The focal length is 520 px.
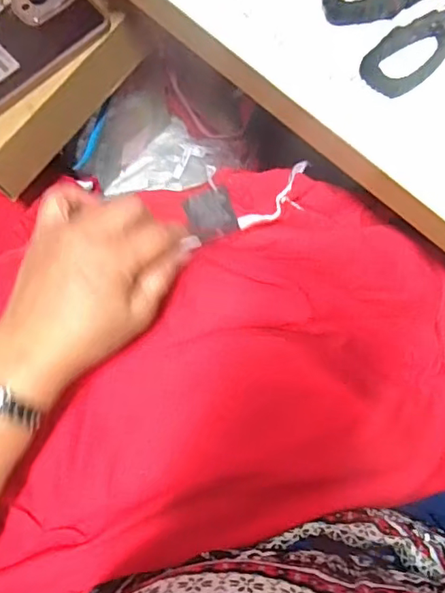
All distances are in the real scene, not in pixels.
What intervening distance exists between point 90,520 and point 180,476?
0.067 metres

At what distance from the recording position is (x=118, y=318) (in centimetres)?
31.9

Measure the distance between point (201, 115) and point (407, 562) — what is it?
535mm

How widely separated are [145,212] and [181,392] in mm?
134

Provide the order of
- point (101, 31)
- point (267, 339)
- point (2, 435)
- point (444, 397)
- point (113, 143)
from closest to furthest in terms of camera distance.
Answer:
point (2, 435), point (267, 339), point (444, 397), point (101, 31), point (113, 143)

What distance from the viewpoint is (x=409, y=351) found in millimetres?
460

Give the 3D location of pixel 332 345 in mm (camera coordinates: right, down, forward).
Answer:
(94, 43, 438)

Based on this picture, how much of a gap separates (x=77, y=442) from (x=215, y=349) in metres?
0.120

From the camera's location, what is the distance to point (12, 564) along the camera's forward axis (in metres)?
0.359

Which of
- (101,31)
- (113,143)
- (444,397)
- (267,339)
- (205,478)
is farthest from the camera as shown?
(113,143)

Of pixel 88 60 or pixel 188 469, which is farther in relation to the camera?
pixel 88 60

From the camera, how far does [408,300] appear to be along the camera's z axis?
45.0 centimetres

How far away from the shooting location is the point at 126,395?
0.396m

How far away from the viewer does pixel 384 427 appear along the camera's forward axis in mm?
421

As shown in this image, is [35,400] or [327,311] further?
[327,311]

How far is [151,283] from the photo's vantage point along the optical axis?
0.342m

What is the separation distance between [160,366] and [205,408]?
0.048 meters

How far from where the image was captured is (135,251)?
0.314 meters

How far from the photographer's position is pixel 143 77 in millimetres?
702

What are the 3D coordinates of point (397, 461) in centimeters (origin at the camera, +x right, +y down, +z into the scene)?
(14.4, 13.6, 41.2)

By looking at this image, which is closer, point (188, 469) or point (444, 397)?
point (188, 469)

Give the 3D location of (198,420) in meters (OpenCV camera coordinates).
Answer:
(-0.017, 0.091, 0.380)

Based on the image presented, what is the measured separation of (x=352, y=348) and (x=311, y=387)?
6.1cm
